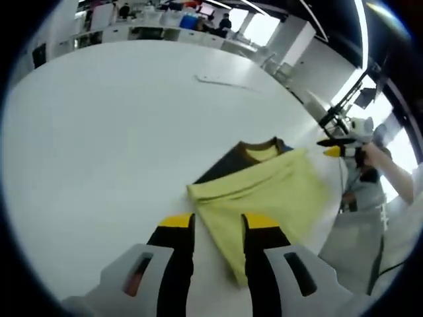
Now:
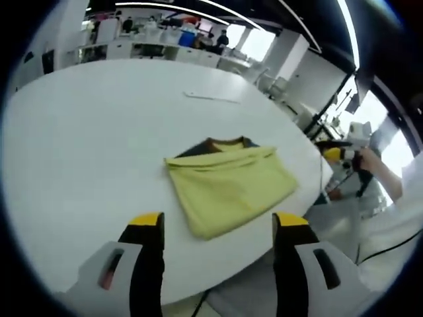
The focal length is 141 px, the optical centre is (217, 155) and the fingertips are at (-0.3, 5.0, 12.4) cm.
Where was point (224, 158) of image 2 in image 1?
[262, 172]
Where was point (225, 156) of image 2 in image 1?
[262, 169]
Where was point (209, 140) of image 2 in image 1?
[241, 145]
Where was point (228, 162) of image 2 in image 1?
[266, 180]
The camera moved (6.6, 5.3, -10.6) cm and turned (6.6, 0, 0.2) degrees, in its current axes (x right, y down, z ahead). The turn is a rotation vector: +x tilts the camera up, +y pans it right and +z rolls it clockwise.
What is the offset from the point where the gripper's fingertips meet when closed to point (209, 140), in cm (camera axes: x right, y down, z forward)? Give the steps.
In image 1: (241, 145)
Lens distortion: small
Without the rotation = (241, 145) rotated by (-6.6, 0, -0.2) degrees = (241, 161)
Shift in x = 241 - 209 = 32 px
Pixels from centre = 241 - 217 = 24 px
Depth = (focal length · move right - pixels from centre · move ahead) / shift = (141 · 6.6 - 24 · (-10.6)) / 32 = (930.6 - (-254.4)) / 32 = 1185 / 32 = 37.0 cm
Right of the camera ≈ -1.9 cm
Down from the camera ≈ -3.8 cm
From the fingertips = (right, down, depth) - fingertips = (-1.9, -3.8, 37.0) - (-0.3, 5.0, 12.4) = (-1.6, -8.8, 24.6) cm
Would the fingertips close on that exact spot? no
